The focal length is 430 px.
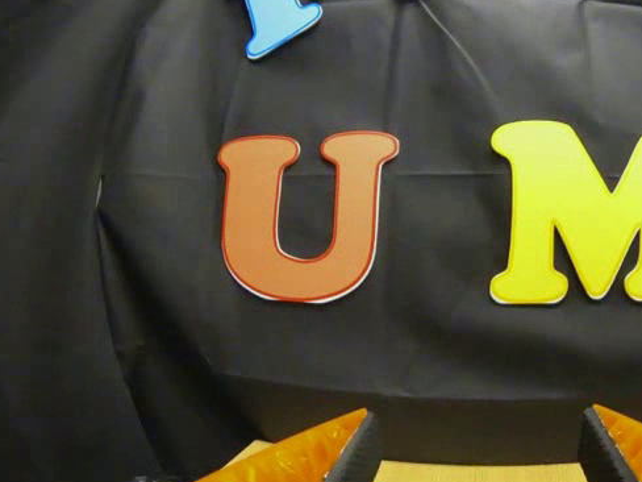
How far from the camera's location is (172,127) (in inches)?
27.71

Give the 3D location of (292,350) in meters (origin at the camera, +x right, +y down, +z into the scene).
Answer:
(-0.051, 0.182, 0.617)

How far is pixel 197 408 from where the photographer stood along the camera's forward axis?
734 millimetres

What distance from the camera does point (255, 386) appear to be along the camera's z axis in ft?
2.139

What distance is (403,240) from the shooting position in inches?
22.15

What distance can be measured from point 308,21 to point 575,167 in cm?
50.9

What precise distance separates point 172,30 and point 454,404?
92.0cm

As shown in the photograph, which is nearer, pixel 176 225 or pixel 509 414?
pixel 509 414

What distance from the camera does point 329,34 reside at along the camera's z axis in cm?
61.5

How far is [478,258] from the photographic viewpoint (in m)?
0.525

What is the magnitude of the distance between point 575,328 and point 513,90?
0.395 meters

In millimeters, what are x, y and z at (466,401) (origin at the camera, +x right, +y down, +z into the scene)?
(190, 261, 534)

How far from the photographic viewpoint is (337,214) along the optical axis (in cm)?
59.3

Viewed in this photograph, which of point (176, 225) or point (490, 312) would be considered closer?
point (490, 312)

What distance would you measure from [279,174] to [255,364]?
0.325m

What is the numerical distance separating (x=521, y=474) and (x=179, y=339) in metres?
0.615

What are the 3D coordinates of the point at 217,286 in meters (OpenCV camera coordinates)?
(-0.170, 0.078, 0.661)

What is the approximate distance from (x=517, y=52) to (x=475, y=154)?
7.71 inches

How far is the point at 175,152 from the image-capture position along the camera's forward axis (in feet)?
2.291

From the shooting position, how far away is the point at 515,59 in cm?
51.1
